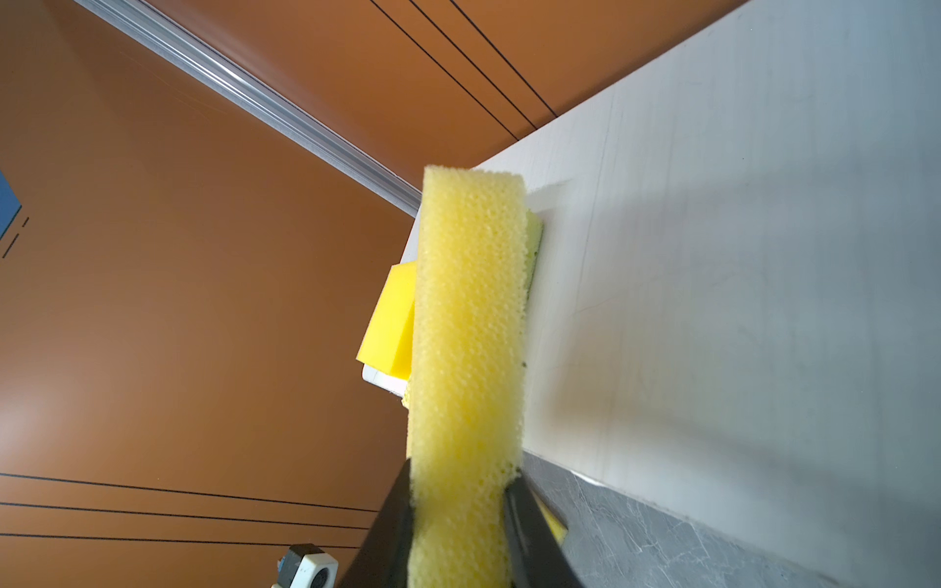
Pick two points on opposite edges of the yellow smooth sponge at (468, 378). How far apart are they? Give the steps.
Physical size ~ 2.5 cm
Opposite edges: (411, 376), (522, 380)
Size in pixels = sqrt((522 - 411)**2 + (380 - 376)**2) = 111 px
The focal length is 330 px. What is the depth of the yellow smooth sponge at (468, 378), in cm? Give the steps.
Distance = focal length * physical size / size in pixels = 330 * 2.5 / 111 = 7.4 cm
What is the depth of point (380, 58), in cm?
41.5
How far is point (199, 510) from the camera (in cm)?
57.1
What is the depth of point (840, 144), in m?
0.10
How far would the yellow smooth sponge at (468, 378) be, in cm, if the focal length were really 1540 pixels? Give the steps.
Distance = focal length * physical size / size in pixels = 1540 * 2.5 / 111 = 34.7 cm
